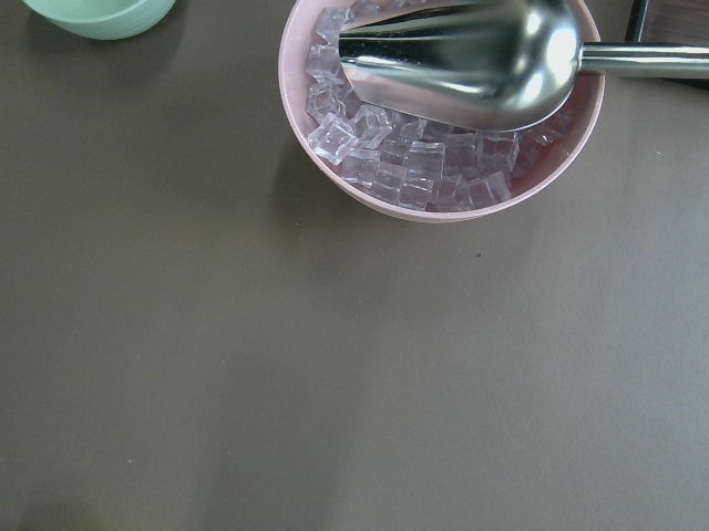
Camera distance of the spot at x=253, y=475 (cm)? About 36.3 centimetres.
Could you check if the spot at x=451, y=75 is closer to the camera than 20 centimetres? No.
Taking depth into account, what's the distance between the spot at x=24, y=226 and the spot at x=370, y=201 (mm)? About 285 millimetres.
